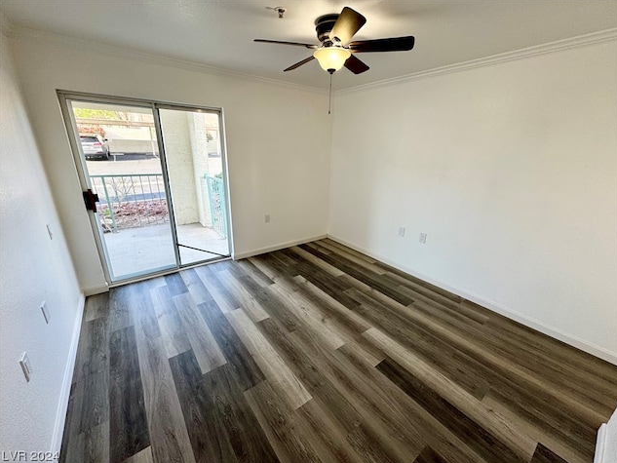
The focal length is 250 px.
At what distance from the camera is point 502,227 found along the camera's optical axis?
2.37 m

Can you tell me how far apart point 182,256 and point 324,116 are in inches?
116

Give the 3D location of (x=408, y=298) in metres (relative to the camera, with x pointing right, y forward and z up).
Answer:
(1.10, 2.70, -0.74)

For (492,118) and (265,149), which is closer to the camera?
(492,118)

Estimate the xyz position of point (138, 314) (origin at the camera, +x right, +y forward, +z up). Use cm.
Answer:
(-161, 236, -79)

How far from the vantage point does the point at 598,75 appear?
1.75 meters

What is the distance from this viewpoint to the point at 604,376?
1814mm

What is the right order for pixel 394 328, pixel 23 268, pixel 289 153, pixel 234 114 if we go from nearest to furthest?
pixel 23 268, pixel 394 328, pixel 234 114, pixel 289 153

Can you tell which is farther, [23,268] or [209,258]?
[209,258]

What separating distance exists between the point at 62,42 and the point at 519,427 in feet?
14.1

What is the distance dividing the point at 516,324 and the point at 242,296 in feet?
8.95

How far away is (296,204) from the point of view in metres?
3.95

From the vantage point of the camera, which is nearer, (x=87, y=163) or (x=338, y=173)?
(x=87, y=163)

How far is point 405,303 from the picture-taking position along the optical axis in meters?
2.61

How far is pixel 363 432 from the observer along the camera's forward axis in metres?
1.42

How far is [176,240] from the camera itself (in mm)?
3102

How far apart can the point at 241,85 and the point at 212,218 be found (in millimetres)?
2319

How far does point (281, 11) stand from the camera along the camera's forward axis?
1.58 meters

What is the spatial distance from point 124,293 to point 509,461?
133 inches

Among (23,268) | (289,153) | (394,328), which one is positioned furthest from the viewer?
(289,153)

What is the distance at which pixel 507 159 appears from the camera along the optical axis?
226 cm

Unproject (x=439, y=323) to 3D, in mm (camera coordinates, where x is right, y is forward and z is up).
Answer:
(1242, 2334, -871)

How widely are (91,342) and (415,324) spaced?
2.79m
